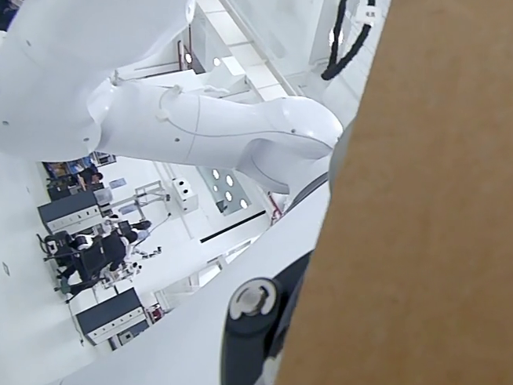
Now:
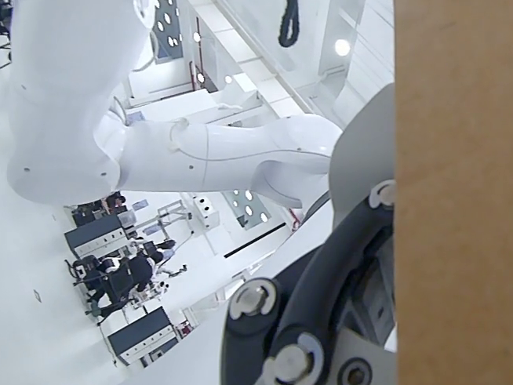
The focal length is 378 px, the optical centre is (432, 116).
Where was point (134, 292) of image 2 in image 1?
[106, 271]
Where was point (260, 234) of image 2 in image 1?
[238, 221]
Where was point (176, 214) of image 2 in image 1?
[153, 195]
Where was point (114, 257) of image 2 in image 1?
[87, 234]
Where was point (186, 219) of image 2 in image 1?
[163, 200]
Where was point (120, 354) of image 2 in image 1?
[87, 334]
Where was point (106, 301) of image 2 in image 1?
[76, 278]
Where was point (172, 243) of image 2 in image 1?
[147, 224]
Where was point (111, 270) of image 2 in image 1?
[84, 248]
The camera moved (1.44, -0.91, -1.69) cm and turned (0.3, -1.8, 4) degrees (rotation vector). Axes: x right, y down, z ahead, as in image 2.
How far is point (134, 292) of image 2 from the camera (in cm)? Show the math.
In image 1: (106, 271)
Lens distortion: too large to triangulate
Estimated depth ≈ 525.0 cm
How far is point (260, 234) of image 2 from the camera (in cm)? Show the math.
In image 1: (238, 221)
Lens distortion: small
Without the rotation = (238, 221) rotated by (-0.3, 1.8, -4) degrees = (260, 234)
Parallax in x = 260 − 260 = 0 px, too small to triangulate
Estimated depth ≈ 592.7 cm
